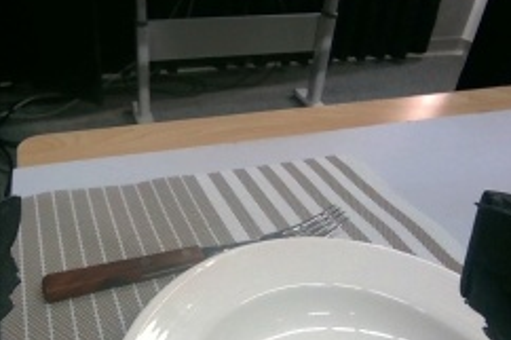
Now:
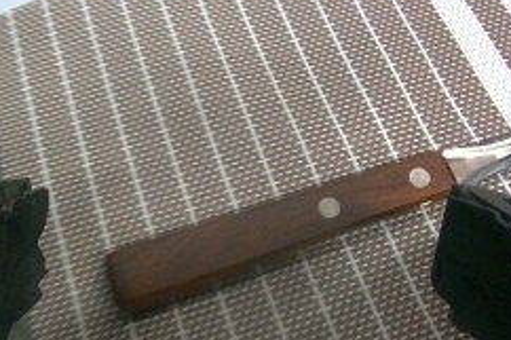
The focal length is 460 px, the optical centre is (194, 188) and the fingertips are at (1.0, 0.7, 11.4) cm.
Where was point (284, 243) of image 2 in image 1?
[122, 271]
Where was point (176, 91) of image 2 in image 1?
[89, 230]
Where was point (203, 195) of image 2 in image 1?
[93, 262]
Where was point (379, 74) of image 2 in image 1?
[182, 226]
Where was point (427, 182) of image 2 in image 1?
[190, 254]
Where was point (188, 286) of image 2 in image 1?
[78, 289]
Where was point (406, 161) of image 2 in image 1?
[184, 248]
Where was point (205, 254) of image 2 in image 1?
[87, 273]
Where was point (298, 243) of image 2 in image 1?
[130, 274]
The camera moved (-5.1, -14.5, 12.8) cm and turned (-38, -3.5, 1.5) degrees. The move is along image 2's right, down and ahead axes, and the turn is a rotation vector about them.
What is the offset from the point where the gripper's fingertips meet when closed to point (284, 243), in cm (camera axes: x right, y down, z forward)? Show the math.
Same point in image 1: (122, 271)
Lens distortion: small
Corrected for the turn = (122, 271) rotated by (38, 3.5, -1.5) degrees = (143, -52)
Parallax in y = -52 - 243 = -295 px
Pixels from centre = -52 - 188 = -240 px
Depth = (focal length * move down - pixels from centre * move ahead) / parallax = (460 * (-14.5) - (-240) * 12.8) / (-295) = (-6670 - (-3072)) / (-295) = -3598 / (-295) = 12.2 cm
Right of the camera = (x - centre x) * depth / focal length = (284 - 194) * 12.2 / 460 = 2.4 cm
Down from the camera = (y - centre y) * depth / focal length = (243 - 188) * 12.2 / 460 = 1.5 cm
From the fingertips = (right, down, depth) - fingertips = (2.4, 1.5, 12.2) - (1.0, 0.7, 11.4) = (1.4, 0.8, 0.8) cm
Between the fingers? maybe
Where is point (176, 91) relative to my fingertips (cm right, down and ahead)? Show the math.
Same point in image 1: (89, 230)
Lens distortion: small
Corrected for the turn = (89, 230) rotated by (38, 3.5, -1.5) degrees = (100, -103)
Parallax in y = -103 - 91 = -194 px
Pixels from centre = -103 - 188 = -291 px
Depth = (focal length * move down - pixels from centre * move ahead) / parallax = (460 * (-14.5) - (-291) * 12.8) / (-194) = (-6670 - (-3724.8)) / (-194) = -2945.2 / (-194) = 15.2 cm
Right of the camera = (x - centre x) * depth / focal length = (176 - 194) * 15.2 / 460 = -0.6 cm
Down from the camera = (y - centre y) * depth / focal length = (91 - 188) * 15.2 / 460 = -3.2 cm
From the fingertips = (right, down, depth) - fingertips = (-0.6, -3.2, 15.2) - (1.0, 0.7, 11.4) = (-1.6, -3.9, 3.8) cm
Between the fingers? no
